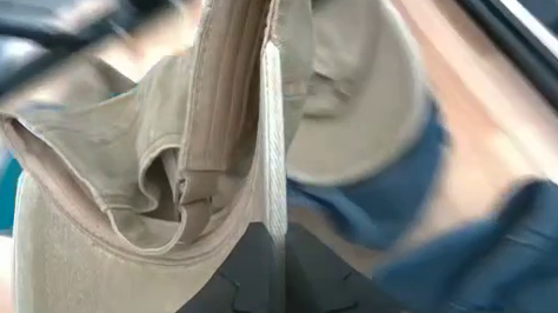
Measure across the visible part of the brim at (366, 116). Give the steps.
Physical size ~ 13.9 cm
Endpoints: (326, 185), (413, 39)
Size in the image = sqrt((413 - 326)**2 + (185 - 39)**2) = 170 px
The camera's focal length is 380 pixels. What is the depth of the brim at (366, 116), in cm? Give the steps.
Distance = focal length * physical size / size in the image = 380 * 13.9 / 170 = 31.1 cm
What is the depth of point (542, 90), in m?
0.315
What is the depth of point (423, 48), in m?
0.390
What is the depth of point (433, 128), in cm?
32.7
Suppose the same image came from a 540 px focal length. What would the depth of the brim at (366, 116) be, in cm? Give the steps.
Distance = focal length * physical size / size in the image = 540 * 13.9 / 170 = 44.2 cm
